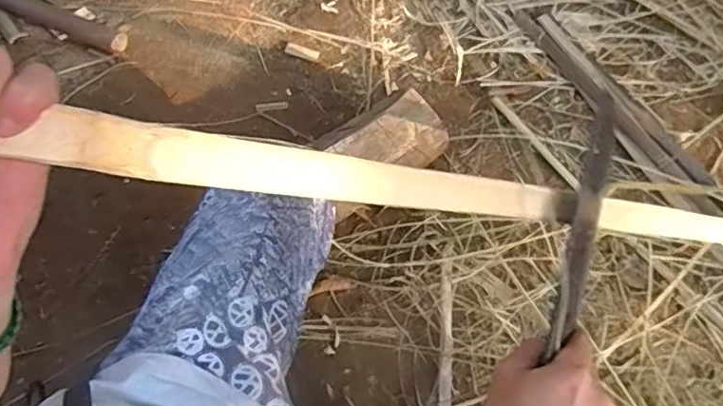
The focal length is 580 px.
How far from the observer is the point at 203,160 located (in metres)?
0.293

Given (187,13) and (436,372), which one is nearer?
(436,372)

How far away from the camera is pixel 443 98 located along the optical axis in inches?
41.93

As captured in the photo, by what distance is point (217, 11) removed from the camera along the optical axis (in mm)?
1117

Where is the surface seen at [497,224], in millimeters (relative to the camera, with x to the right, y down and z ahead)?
(219, 33, 967)

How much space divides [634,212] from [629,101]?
619 millimetres

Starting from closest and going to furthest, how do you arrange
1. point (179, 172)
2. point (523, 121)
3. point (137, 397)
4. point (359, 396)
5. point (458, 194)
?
point (179, 172) < point (458, 194) < point (137, 397) < point (359, 396) < point (523, 121)

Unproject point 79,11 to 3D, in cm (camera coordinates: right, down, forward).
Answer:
(-55.4, -37.4, 108.4)

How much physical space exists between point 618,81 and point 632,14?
16.6 cm

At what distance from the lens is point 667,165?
40.85 inches

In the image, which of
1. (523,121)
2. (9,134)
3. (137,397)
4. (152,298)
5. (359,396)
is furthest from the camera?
(523,121)

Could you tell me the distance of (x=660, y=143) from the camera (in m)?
1.053

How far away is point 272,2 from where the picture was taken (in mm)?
1142

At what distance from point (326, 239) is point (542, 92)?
1.854ft

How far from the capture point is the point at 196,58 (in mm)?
1074

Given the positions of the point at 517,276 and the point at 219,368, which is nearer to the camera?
the point at 219,368

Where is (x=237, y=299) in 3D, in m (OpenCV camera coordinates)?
(-0.132, 0.099, 0.614)

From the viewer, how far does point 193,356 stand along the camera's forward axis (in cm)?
57.5

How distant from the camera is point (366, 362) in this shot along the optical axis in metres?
0.869

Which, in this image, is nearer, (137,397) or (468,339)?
(137,397)

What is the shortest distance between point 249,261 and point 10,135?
0.405 metres

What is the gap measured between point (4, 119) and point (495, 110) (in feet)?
3.018

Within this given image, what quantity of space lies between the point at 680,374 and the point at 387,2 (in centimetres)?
81.1
